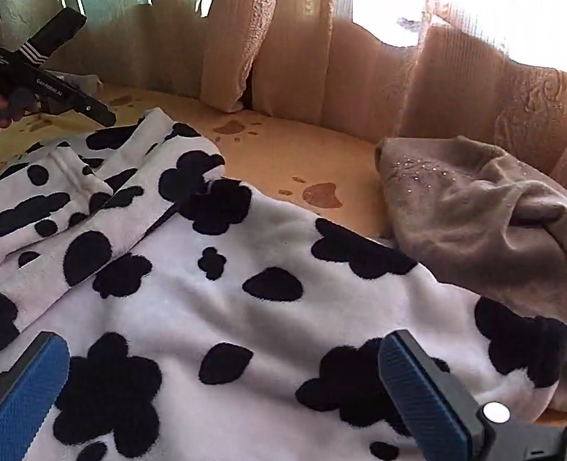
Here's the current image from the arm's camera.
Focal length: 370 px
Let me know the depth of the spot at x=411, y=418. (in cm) Approximately 8.7 cm.
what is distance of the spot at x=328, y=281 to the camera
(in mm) Roughly 223 mm from the viewpoint.
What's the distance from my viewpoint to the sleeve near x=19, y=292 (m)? It's about 0.208 m away.
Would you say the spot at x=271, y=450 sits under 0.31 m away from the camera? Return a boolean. True
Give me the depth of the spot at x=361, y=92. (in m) I'd estimate 0.417 m.
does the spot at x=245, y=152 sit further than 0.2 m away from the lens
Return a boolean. True
